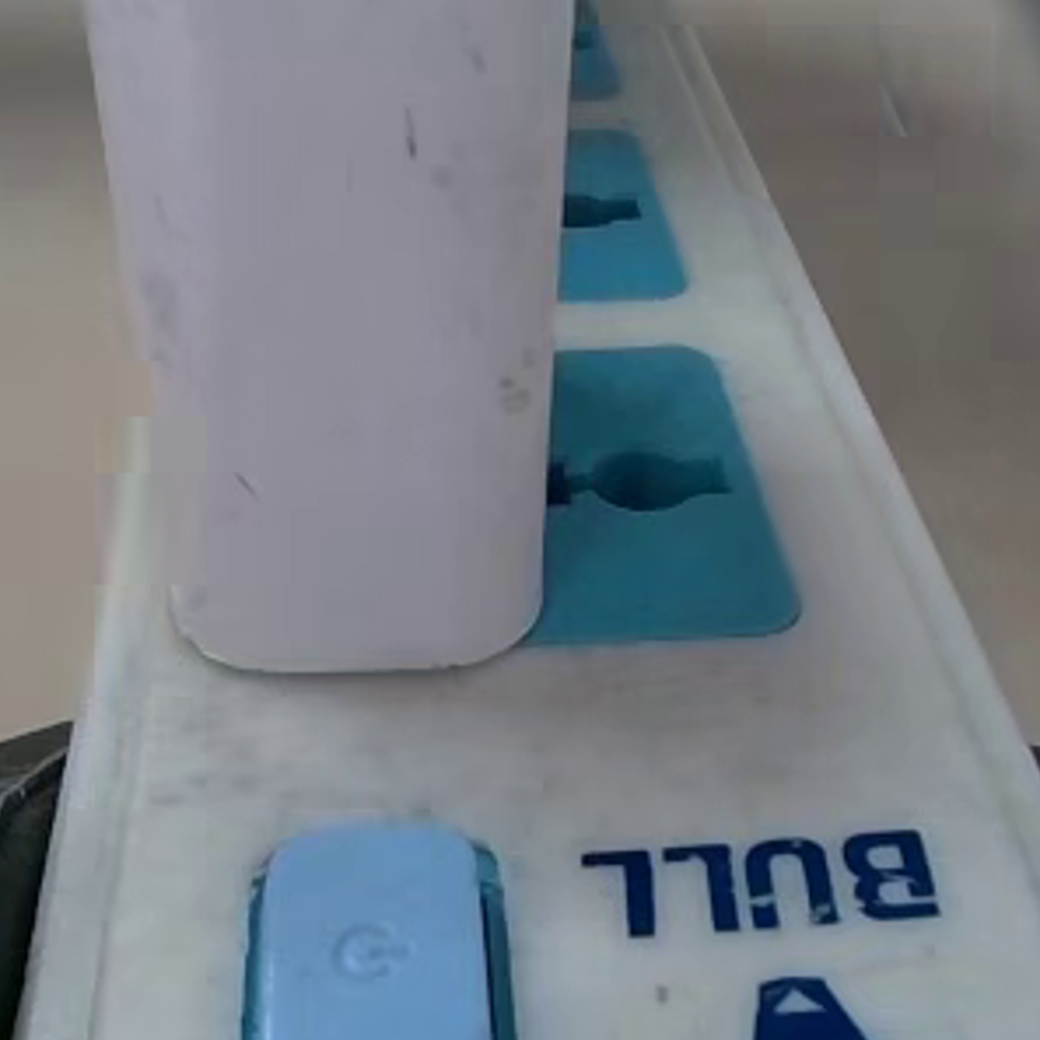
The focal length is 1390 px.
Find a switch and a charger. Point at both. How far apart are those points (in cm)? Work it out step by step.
Switch: at (369, 1003), depth ~ 6.4 cm
Charger: at (330, 222), depth ~ 6.7 cm
Offset across the image ~ 3.7 cm
Depth offset = 6.7 - 6.4 = 0.3 cm
Total distance = sqrt(offset across the image**2 + depth offset**2) = sqrt(3.7**2 + 0.3**2) = 3.7 cm
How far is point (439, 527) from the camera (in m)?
0.08
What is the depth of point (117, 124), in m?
0.07
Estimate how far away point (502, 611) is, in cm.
8.0
